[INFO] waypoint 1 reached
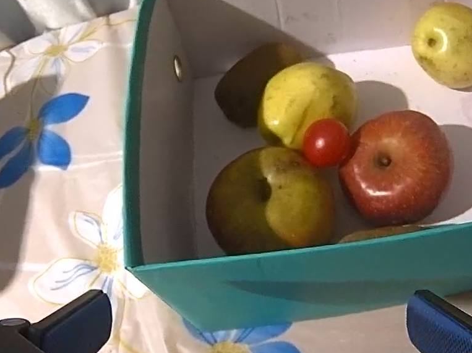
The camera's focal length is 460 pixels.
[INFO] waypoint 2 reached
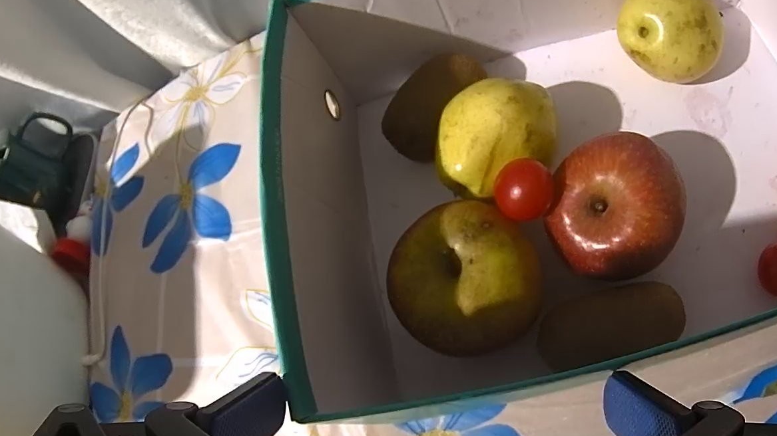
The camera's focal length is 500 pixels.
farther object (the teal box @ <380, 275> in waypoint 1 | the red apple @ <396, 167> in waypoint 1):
the red apple
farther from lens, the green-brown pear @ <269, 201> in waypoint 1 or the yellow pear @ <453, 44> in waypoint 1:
the yellow pear
